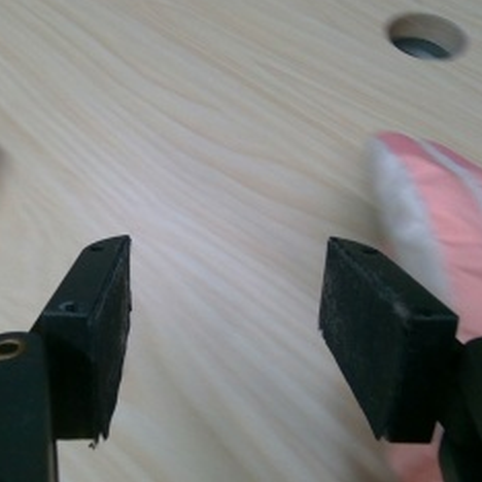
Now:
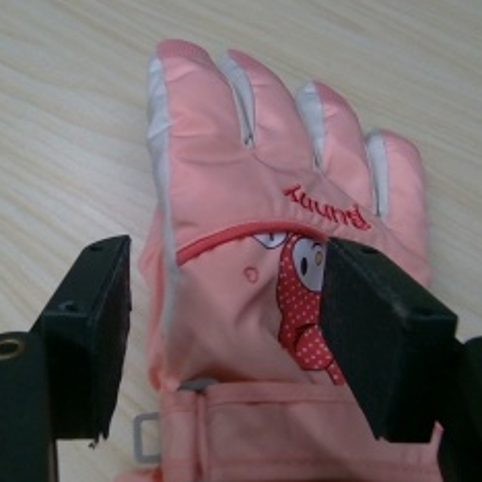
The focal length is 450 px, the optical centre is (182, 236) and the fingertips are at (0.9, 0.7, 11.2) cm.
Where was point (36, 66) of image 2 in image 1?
[212, 130]
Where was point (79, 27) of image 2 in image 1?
[249, 95]
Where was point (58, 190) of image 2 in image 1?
[252, 259]
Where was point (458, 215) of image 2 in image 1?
out of view
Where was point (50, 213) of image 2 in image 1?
[246, 282]
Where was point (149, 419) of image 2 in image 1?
out of view
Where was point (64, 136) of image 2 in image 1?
[250, 204]
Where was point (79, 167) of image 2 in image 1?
[268, 237]
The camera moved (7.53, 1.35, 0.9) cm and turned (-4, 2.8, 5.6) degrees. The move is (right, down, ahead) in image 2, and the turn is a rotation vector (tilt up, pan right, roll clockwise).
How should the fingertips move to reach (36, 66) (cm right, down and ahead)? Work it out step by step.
In image 1: (212, 130)
Lens distortion: small
With the camera's turn undone = (212, 130) rotated by (4, -2.8, -5.6) degrees = (178, 95)
Parallax in x = 178 − 36 = 142 px
Pixels from centre = 178 − 182 = -4 px
Depth = (focal length × move right − pixels from centre × move ahead) / parallax = (450 × 7.53 − (-4) × 0.9) / 142 = (3388.5 − (-3.6)) / 142 = 3392.1 / 142 = 23.9 cm
Right of the camera = (x − centre x) × depth / focal length = (36 − 182) × 23.9 / 450 = -7.8 cm
Down from the camera = (y − centre y) × depth / focal length = (66 − 236) × 23.9 / 450 = -9.0 cm
From the fingertips = (right, down, depth) − fingertips = (-7.8, -9.0, 23.9) − (0.9, 0.7, 11.2) = (-8.7, -9.7, 12.7) cm
Between the fingers? no
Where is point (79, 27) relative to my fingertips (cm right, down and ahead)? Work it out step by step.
In image 1: (249, 95)
Lens distortion: small
With the camera's turn undone = (249, 95) rotated by (4, -2.8, -5.6) degrees = (212, 56)
Parallax in x = 212 − 79 = 133 px
Pixels from centre = 212 − 182 = 30 px
Depth = (focal length × move right − pixels from centre × move ahead) / parallax = (450 × 7.53 − 30 × 0.9) / 133 = (3388.5 − 27) / 133 = 3361.5 / 133 = 25.3 cm
Right of the camera = (x − centre x) × depth / focal length = (79 − 182) × 25.3 / 450 = -5.8 cm
Down from the camera = (y − centre y) × depth / focal length = (27 − 236) × 25.3 / 450 = -11.8 cm
From the fingertips = (right, down, depth) − fingertips = (-5.8, -11.8, 25.3) − (0.9, 0.7, 11.2) = (-6.7, -12.5, 14.1) cm
Between the fingers? no
